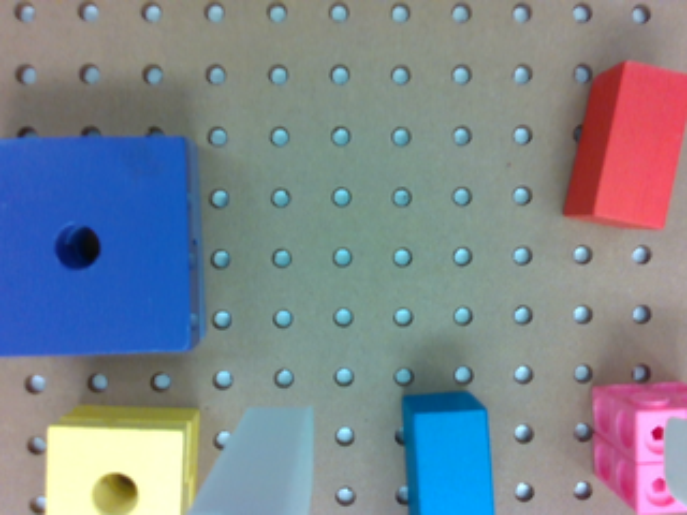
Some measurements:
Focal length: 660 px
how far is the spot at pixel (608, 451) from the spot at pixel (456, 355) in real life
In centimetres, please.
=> Estimated: 7.1 centimetres.
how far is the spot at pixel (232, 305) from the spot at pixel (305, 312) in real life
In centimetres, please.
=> Estimated: 3.0 centimetres.
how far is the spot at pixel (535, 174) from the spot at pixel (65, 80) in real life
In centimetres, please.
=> Estimated: 19.7 centimetres.
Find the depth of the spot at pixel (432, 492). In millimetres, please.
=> 250 millimetres or so.
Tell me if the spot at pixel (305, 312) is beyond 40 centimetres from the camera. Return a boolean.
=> False
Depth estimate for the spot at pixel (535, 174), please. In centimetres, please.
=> That's 27.7 centimetres.
